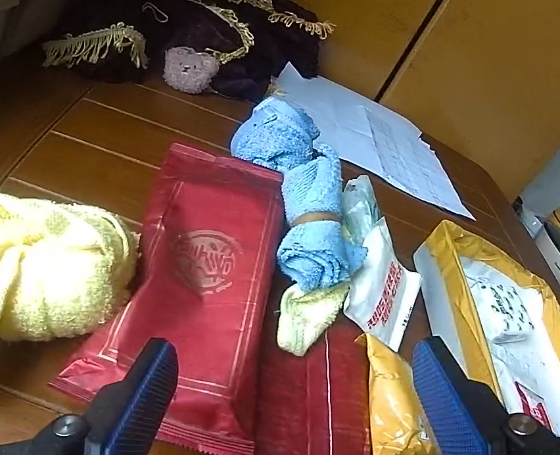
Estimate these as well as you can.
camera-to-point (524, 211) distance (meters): 1.361
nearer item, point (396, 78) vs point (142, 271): point (142, 271)
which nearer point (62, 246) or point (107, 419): point (107, 419)
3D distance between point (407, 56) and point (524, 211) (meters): 1.038
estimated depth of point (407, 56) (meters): 0.649
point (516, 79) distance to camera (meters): 0.647
